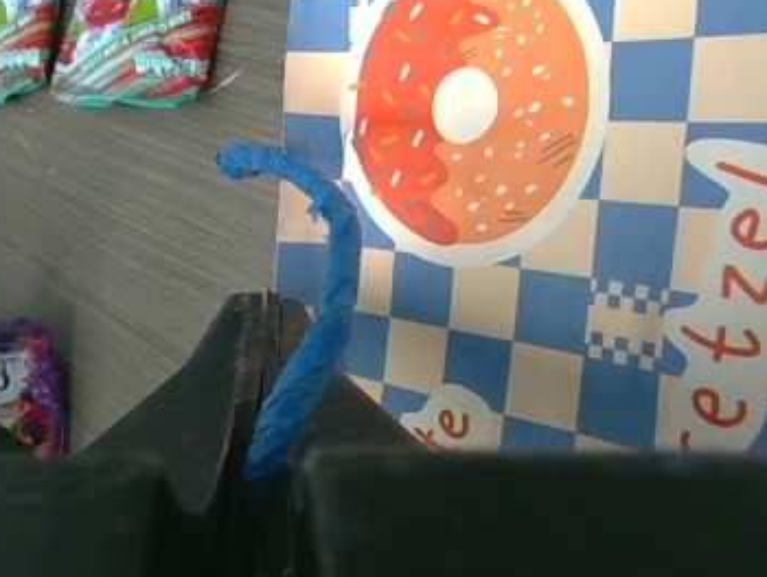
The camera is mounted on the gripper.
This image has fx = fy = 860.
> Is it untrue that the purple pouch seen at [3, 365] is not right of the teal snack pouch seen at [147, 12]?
no
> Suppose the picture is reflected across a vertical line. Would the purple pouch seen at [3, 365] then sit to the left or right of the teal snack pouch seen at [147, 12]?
right
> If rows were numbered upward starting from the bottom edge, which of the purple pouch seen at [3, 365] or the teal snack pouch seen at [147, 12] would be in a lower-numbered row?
the purple pouch
